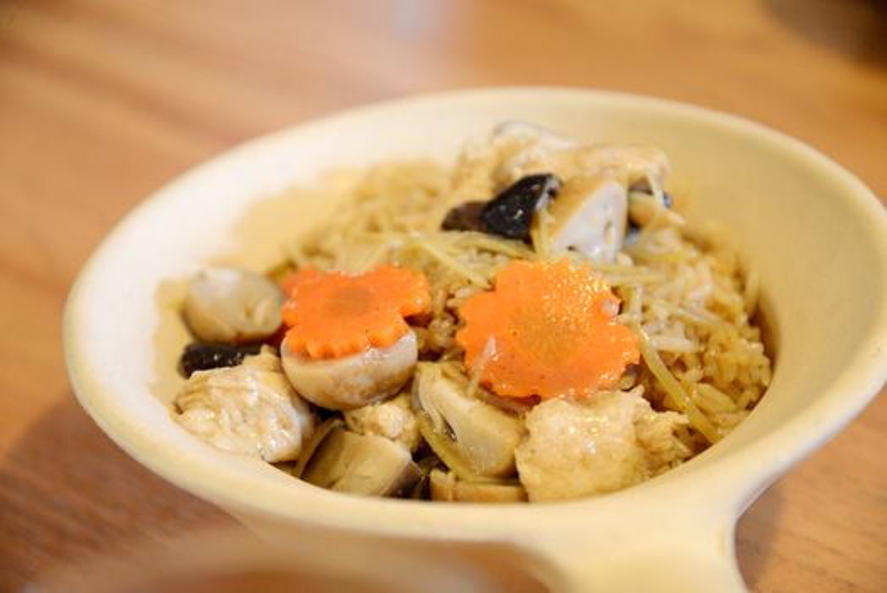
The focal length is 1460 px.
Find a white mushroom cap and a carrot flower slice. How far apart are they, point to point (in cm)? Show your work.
White mushroom cap: pixel (352, 373), depth ≈ 30.0 cm
Carrot flower slice: pixel (545, 332), depth ≈ 29.7 cm
Difference across the image ≈ 4.0 cm
Depth difference = 30.0 − 29.7 = 0.3 cm
Straight-line distance = √(difference across the image² + depth difference²) = √(4.0² + 0.3²) = 4.0 cm
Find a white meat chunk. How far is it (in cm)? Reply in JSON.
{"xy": [596, 446], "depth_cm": 28.1}
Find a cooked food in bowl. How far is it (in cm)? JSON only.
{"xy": [484, 331], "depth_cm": 29.9}
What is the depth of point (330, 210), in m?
0.39
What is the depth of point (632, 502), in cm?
25.3
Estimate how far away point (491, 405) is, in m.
0.29
